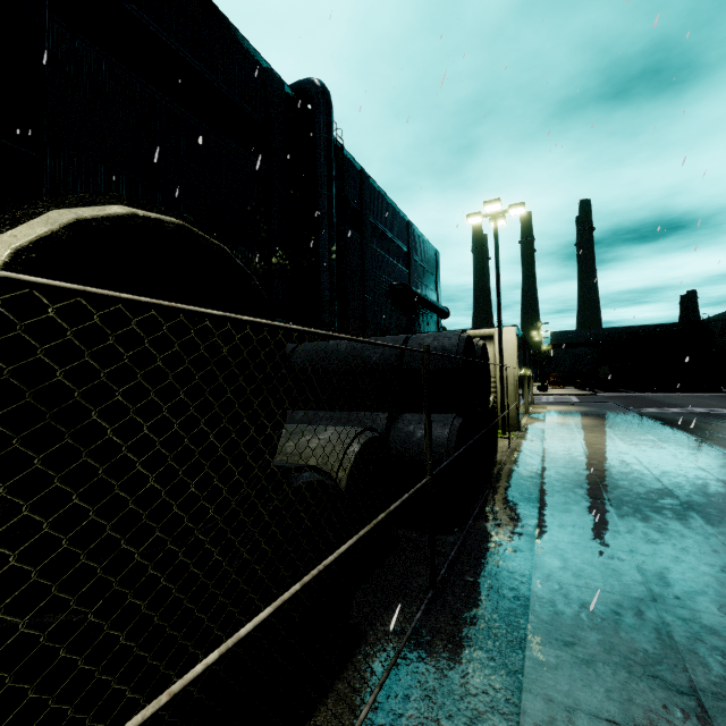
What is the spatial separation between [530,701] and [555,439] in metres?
13.0

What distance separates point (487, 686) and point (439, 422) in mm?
4074

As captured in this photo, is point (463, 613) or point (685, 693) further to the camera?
point (463, 613)

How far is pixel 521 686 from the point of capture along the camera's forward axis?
3211 millimetres

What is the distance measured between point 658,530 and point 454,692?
4.84 m

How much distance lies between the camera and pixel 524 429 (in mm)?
18031

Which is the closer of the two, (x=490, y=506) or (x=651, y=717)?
(x=651, y=717)

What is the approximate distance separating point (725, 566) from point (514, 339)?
13.4 m

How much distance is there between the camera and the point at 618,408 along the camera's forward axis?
84.1ft

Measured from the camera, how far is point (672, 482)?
329 inches

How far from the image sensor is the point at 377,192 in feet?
77.9

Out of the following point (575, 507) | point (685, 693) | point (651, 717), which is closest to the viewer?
point (651, 717)

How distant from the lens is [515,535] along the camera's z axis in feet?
20.3

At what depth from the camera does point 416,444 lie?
666 cm

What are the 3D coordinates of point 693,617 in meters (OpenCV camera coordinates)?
(3.44, 2.65, 3.78)

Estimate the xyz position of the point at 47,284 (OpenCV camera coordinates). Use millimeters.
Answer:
(-1004, -250, 1153)

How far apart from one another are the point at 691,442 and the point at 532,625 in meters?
13.6

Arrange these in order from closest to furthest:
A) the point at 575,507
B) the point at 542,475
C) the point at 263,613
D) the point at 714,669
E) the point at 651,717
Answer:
the point at 263,613 → the point at 651,717 → the point at 714,669 → the point at 575,507 → the point at 542,475

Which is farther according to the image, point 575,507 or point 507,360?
point 507,360

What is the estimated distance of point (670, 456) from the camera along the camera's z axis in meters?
10.9

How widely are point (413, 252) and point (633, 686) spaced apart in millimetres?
28711

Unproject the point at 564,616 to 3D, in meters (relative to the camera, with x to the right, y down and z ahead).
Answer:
(2.13, 2.68, 3.84)

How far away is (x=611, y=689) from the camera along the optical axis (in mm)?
2945
